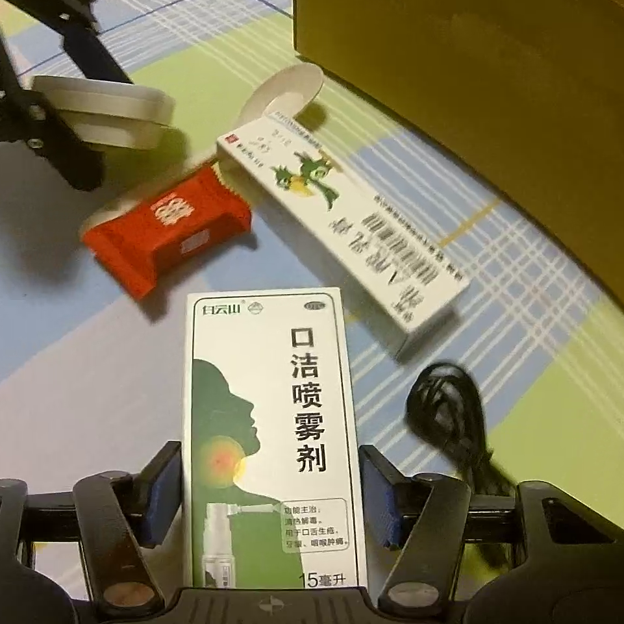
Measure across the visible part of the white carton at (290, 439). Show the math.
Physical size ~ 4.8 cm
Opposite edges: (183, 444), (356, 436)
Size in the image = sqrt((356 - 183)**2 + (444 - 436)**2) = 173 px
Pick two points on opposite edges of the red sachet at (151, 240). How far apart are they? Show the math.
Physical size ~ 6.3 cm
Opposite edges: (107, 269), (230, 190)
Size in the image = sqrt((230 - 107)**2 + (269 - 190)**2) = 146 px
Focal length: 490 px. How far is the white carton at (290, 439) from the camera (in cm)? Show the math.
Distance = focal length * physical size / size in the image = 490 * 4.8 / 173 = 13.6 cm
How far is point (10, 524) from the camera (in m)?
0.068
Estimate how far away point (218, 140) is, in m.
0.211
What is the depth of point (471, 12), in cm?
16.2
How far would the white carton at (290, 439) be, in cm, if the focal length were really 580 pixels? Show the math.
Distance = focal length * physical size / size in the image = 580 * 4.8 / 173 = 16.1 cm
